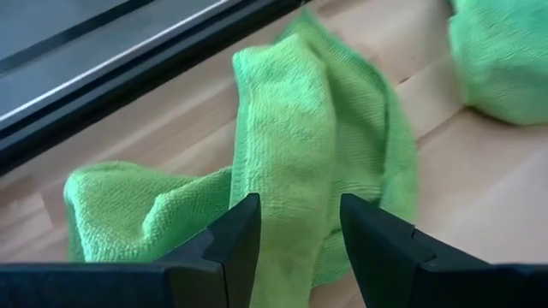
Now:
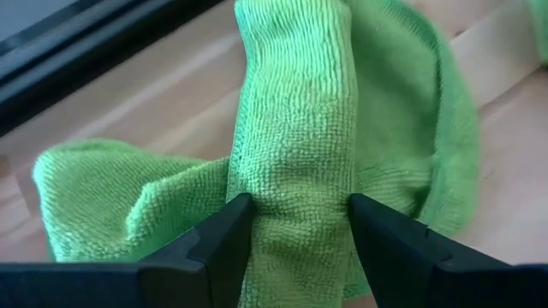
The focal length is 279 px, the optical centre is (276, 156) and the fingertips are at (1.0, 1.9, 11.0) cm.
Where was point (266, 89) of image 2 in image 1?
[265, 117]
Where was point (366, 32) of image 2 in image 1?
[332, 81]
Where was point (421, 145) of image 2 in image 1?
[374, 167]
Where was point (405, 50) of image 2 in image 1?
[362, 95]
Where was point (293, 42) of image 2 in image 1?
[284, 85]
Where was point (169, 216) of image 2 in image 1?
[177, 220]
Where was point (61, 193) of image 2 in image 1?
[91, 204]
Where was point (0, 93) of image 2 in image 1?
[34, 125]
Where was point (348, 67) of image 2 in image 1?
[330, 104]
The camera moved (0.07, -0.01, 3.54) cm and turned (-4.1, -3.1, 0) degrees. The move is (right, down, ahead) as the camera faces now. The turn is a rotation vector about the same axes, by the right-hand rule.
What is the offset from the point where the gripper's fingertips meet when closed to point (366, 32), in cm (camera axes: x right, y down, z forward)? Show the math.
In image 1: (332, 81)
Lens distortion: small
With the camera's turn undone = (332, 81) rotated by (4.1, 3.1, 0) degrees = (349, 58)
Disparity in y = 58 − 32 = 26 px
Pixels from centre = 58 − 156 = -98 px
Depth = (focal length × move down − pixels from centre × move ahead) / disparity = (279 × (-0.01) − (-98) × 3.54) / 26 = (-2.79 − (-346.92)) / 26 = 344.13 / 26 = 13.2 cm
Right of the camera = (x − centre x) × depth / focal length = (366 − 276) × 13.2 / 279 = 4.3 cm
Down from the camera = (y − centre y) × depth / focal length = (32 − 156) × 13.2 / 279 = -5.9 cm
Offset = (right, down, depth) − fingertips = (4.3, -5.9, 13.2) − (1.0, 1.9, 11.0) = (3.3, -7.8, 2.2) cm
If I closed now, would that point be between the fingertips? no
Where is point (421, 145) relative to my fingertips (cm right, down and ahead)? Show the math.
In image 1: (374, 167)
Lens distortion: small
With the camera's turn undone = (374, 167) rotated by (4.1, 3.1, 0) degrees = (391, 147)
Disparity in x = 391 − 421 = -30 px
Pixels from centre = 391 − 276 = 115 px
Depth = (focal length × move right − pixels from centre × move ahead) / disparity = (279 × 0.07 − 115 × 3.54) / (-30) = (19.53 − 407.1) / (-30) = -387.57 / (-30) = 12.9 cm
Right of the camera = (x − centre x) × depth / focal length = (421 − 276) × 12.9 / 279 = 6.7 cm
Down from the camera = (y − centre y) × depth / focal length = (145 − 156) × 12.9 / 279 = -0.5 cm
Offset = (right, down, depth) − fingertips = (6.7, -0.5, 12.9) − (1.0, 1.9, 11.0) = (5.7, -2.4, 1.9) cm
If I closed now, would that point be between the fingertips? no
